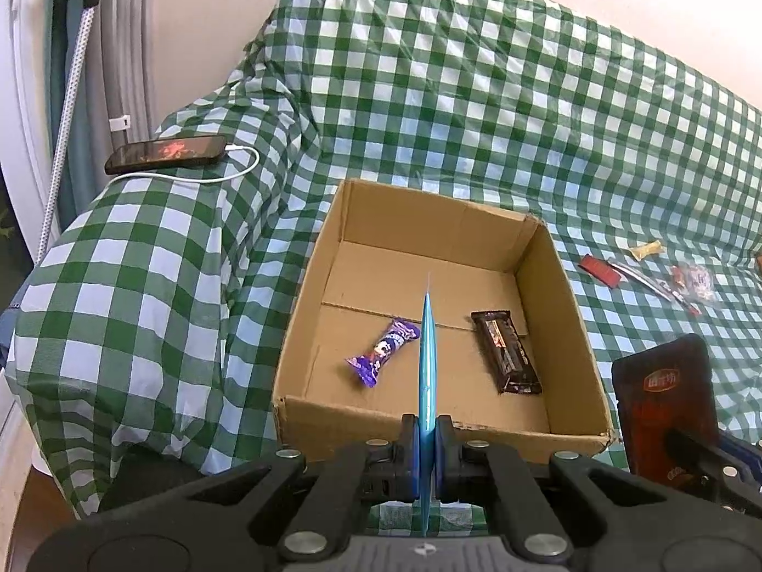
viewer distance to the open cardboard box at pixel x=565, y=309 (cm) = 44.7
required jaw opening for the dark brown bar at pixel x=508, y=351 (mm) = 47
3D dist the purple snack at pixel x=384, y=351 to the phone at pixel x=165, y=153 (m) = 0.368
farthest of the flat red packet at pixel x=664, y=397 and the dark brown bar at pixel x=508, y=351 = dark brown bar
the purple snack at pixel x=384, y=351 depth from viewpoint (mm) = 420
